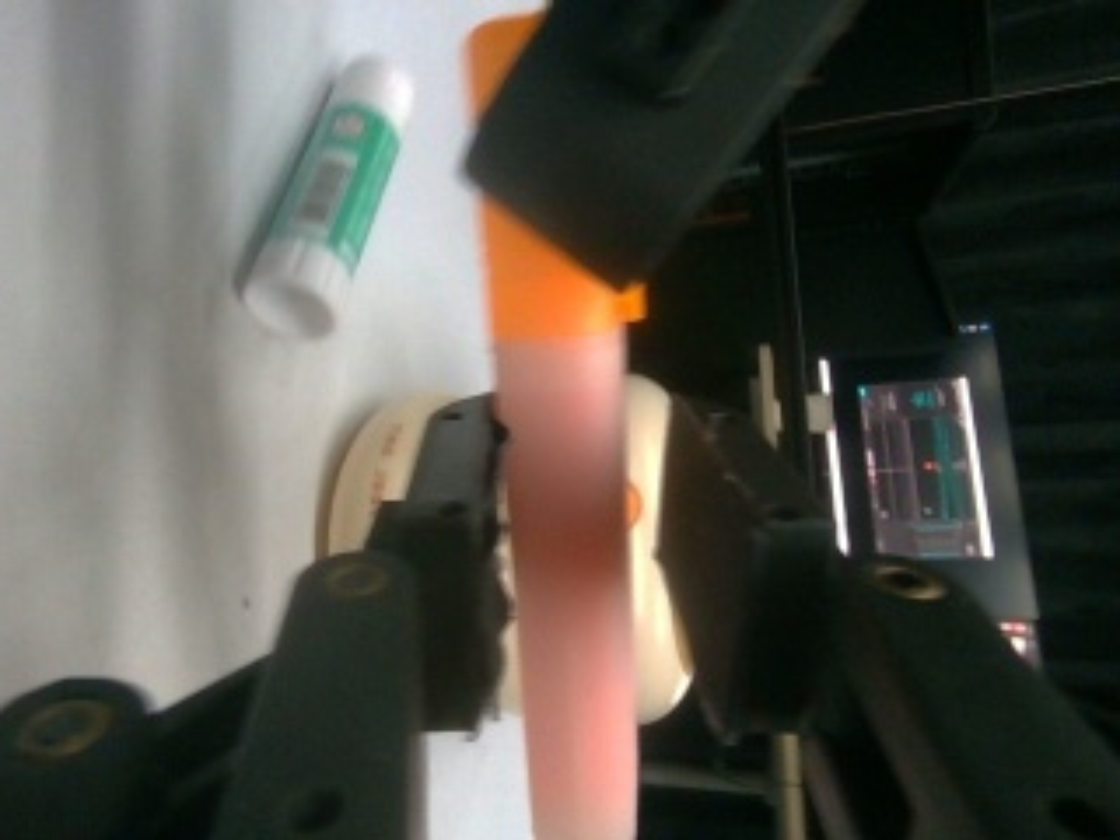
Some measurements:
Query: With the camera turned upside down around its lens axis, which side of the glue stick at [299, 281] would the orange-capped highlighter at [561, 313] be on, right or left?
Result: left
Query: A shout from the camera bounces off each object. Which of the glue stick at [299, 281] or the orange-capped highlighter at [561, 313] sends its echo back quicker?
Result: the orange-capped highlighter
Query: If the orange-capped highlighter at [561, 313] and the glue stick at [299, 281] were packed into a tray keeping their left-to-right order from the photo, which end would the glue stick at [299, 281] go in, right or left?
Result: left
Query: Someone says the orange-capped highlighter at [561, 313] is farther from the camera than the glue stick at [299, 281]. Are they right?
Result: no
